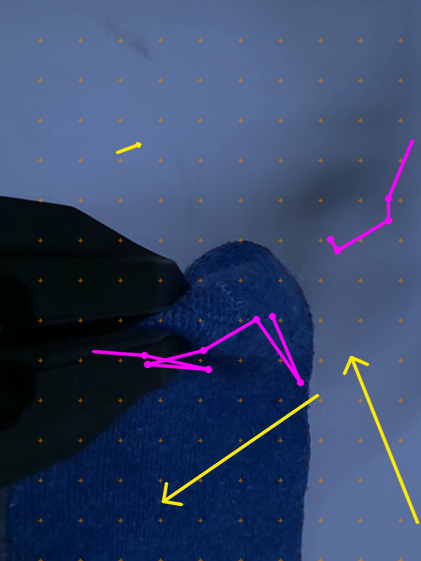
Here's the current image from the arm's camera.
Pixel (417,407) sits 180 mm from the camera.
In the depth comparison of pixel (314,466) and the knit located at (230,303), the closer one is the knit located at (230,303).
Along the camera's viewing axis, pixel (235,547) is 119 mm out.
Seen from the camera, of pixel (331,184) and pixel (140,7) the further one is pixel (331,184).
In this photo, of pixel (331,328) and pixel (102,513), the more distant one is pixel (331,328).
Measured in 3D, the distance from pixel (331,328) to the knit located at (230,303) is 81 mm.
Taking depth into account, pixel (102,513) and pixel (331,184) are 131 mm apart.
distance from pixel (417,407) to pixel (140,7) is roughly 171 mm
